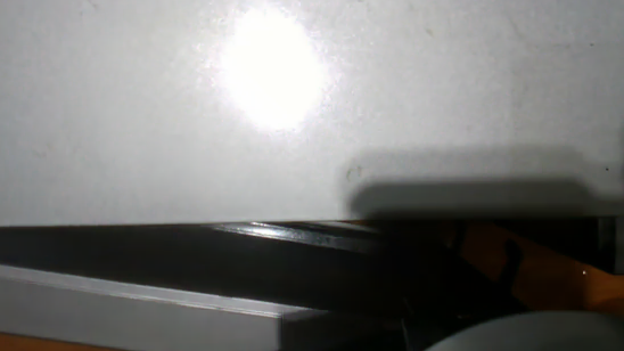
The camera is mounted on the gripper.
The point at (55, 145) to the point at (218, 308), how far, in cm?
9.1cm
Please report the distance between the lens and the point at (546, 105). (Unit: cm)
19.9cm
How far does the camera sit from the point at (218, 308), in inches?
8.3in
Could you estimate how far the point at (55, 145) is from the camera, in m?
0.208m
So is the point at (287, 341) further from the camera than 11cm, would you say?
Yes
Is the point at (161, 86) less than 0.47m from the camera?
Yes
